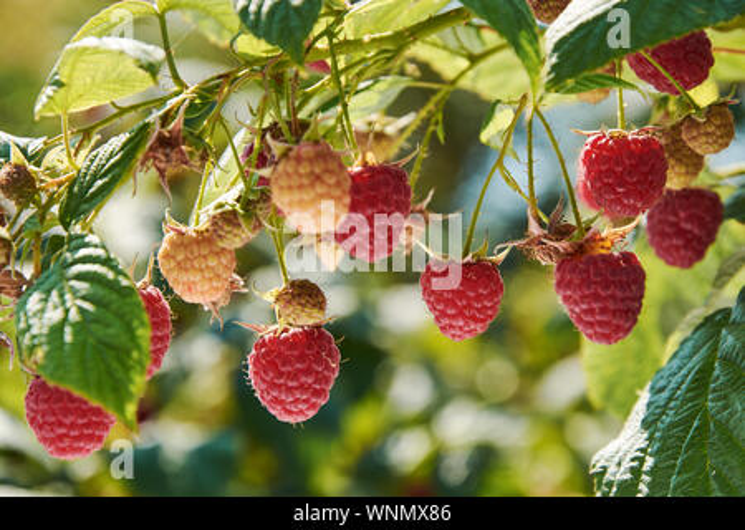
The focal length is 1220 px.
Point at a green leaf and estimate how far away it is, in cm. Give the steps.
Pixel: (86, 328)
Edge pixels: (62, 254), (131, 428)
Apparent size = √((131 - 62)² + (428 - 254)²) = 187 px
True size ≈ 3.3 cm
Distance from the camera = focal length × true size / apparent size = 1220 × 3.3 / 187 = 21.5 cm
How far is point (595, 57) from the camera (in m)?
0.216
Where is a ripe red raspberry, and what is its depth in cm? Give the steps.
Pixel: (293, 371)
Edge pixels: (273, 414), (315, 328)
Apparent size = √((315 - 273)² + (414 - 328)²) = 96 px
True size ≈ 2.1 cm
Distance from the camera = focal length × true size / apparent size = 1220 × 2.1 / 96 = 26.7 cm
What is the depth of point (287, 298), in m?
0.259
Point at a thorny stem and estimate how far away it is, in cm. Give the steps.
Pixel: (490, 176)
Edge pixels: (464, 257), (525, 96)
Apparent size = √((525 - 464)² + (257 - 96)²) = 172 px
True size ≈ 3.8 cm
Distance from the camera = focal length × true size / apparent size = 1220 × 3.8 / 172 = 27.0 cm
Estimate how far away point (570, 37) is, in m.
0.219
